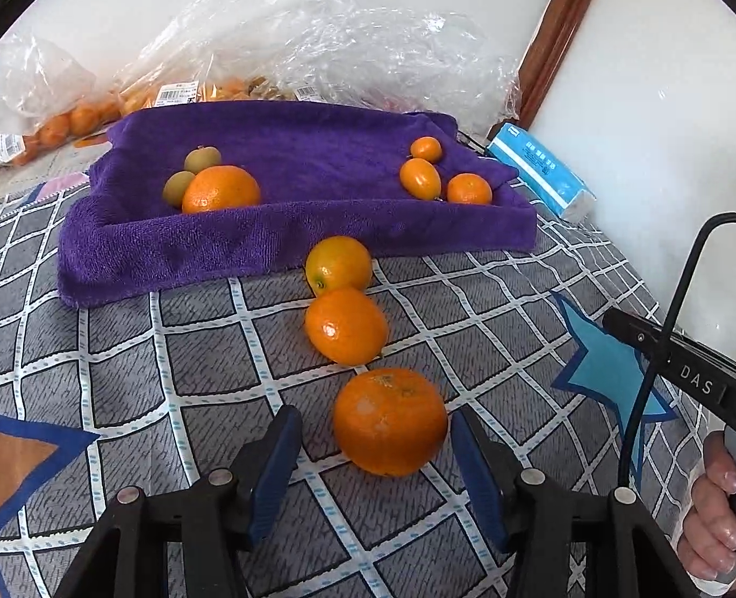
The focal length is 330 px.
Which one is closer up, the spot at [348, 446] or the spot at [152, 196]?
[A] the spot at [348, 446]
[B] the spot at [152, 196]
[A] the spot at [348, 446]
What's the straight distance from the spot at [607, 344] over to the spot at [475, 341]?
[A] 3.7cm
[B] 27.7cm
[C] 7.3cm
[D] 14.2cm
[D] 14.2cm
Between the spot at [475, 341] and the spot at [601, 342], which is at greater depth?
[A] the spot at [601, 342]
[B] the spot at [475, 341]
[A] the spot at [601, 342]
What is the depth value of the spot at [331, 333]?
[A] 9.3cm
[B] 27.6cm
[C] 13.3cm
[D] 19.2cm
[C] 13.3cm
